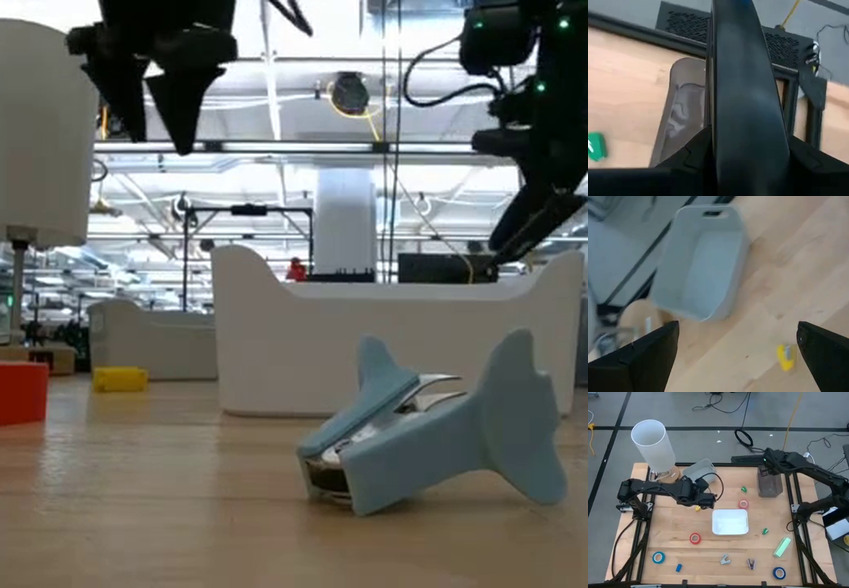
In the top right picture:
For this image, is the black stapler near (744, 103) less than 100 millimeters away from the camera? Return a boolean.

True

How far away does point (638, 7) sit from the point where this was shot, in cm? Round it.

It's 106 centimeters away.

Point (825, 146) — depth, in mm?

The depth is 328 millimeters.

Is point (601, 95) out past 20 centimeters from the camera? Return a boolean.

True

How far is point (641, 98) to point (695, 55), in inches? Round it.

4 inches or so.

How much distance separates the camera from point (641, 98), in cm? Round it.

Around 29 centimeters.

